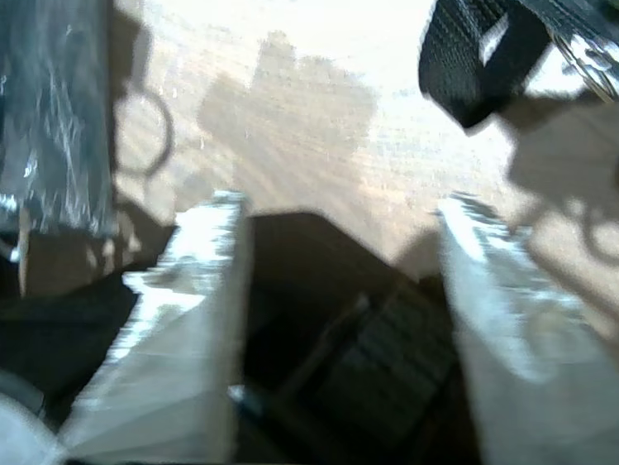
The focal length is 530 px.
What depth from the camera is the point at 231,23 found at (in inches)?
15.77

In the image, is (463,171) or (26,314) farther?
(463,171)

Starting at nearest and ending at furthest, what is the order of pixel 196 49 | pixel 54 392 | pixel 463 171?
1. pixel 54 392
2. pixel 463 171
3. pixel 196 49

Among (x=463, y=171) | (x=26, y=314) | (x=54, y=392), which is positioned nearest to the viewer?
(x=54, y=392)

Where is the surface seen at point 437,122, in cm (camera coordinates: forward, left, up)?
(34.6, -8.2, 7.0)

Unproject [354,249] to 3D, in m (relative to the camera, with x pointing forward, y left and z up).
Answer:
(0.419, -0.035, -0.014)

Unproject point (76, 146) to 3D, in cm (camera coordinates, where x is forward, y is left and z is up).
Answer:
(50.1, 21.9, 8.0)

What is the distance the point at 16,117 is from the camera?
1.548 feet

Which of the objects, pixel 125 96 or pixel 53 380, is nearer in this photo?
pixel 53 380

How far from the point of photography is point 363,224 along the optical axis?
405 millimetres

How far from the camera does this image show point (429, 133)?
352 millimetres

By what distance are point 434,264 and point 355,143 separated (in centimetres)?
10.3

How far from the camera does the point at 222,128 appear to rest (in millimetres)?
443

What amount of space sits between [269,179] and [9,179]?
0.856 ft

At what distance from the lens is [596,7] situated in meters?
0.14

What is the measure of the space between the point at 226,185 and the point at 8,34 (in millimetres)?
215

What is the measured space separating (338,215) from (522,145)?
14.5 cm

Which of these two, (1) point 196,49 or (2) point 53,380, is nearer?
(2) point 53,380

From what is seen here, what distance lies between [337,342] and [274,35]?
22.1 cm

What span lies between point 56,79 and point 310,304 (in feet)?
0.95

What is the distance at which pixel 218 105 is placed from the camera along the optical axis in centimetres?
43.6

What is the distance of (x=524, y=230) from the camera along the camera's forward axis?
0.34 m

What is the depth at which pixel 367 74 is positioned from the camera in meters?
0.36
